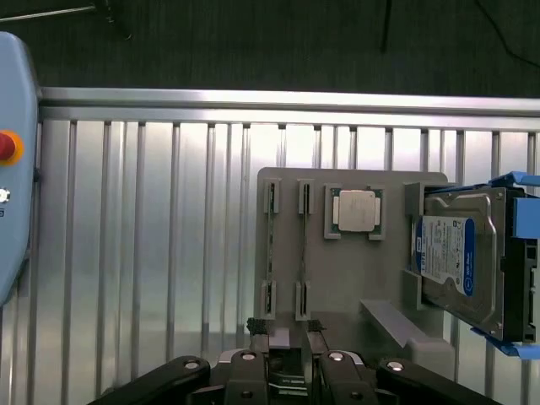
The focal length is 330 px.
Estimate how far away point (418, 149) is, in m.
0.370
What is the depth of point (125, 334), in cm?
37.1
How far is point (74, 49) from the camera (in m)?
1.249
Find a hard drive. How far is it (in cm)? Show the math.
Position in the image: (475, 269)
Endpoints: (473, 325), (474, 189)
Span in the image = √((474 - 473)² + (325 - 189)²) = 136 px
Actual span ≈ 10.1 cm
Depth = focal length × actual span / span in the image = 330 × 10.1 / 136 = 24.5 cm
